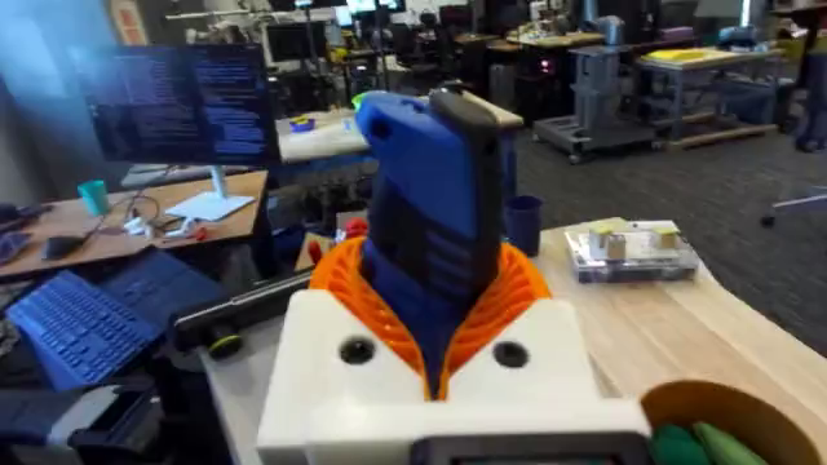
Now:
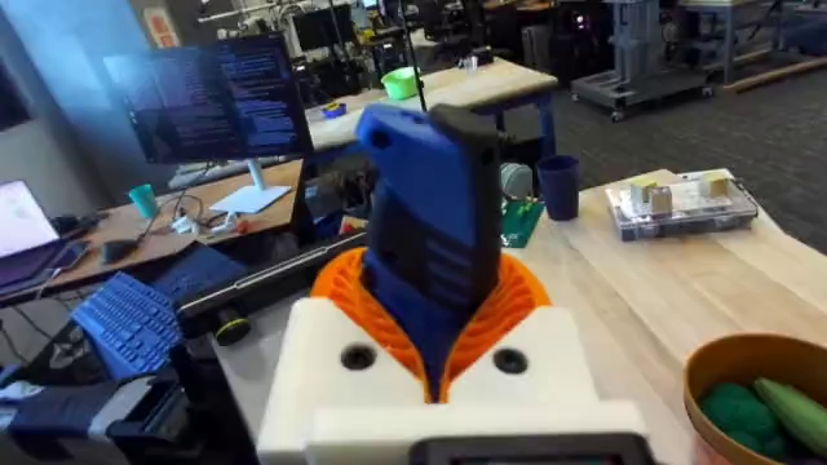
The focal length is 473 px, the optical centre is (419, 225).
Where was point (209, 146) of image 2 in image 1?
[172, 148]
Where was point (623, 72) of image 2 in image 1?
[582, 119]
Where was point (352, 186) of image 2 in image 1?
[313, 201]
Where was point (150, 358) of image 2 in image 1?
[96, 364]
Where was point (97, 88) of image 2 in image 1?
[53, 73]
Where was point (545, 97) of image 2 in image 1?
[510, 134]
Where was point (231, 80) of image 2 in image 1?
[204, 85]
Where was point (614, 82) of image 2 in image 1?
[573, 126]
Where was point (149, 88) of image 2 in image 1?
[115, 83]
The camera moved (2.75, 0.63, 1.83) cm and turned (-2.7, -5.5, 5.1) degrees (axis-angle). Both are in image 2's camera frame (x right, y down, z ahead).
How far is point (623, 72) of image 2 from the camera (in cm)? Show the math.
In image 1: (582, 119)
Lens distortion: small
Corrected for the turn = (582, 119) rotated by (2.7, 5.5, -5.1) degrees = (625, 74)
Shift in x = 625 - 623 = 2 px, too small to triangulate
Estimated depth ≈ 371.4 cm
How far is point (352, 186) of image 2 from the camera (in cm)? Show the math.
In image 1: (313, 201)
Lens distortion: small
Corrected for the turn = (313, 201) rotated by (2.7, 5.5, -5.1) degrees = (357, 187)
Shift in x = 357 - 352 = 5 px, too small to triangulate
Estimated depth ≈ 265.1 cm
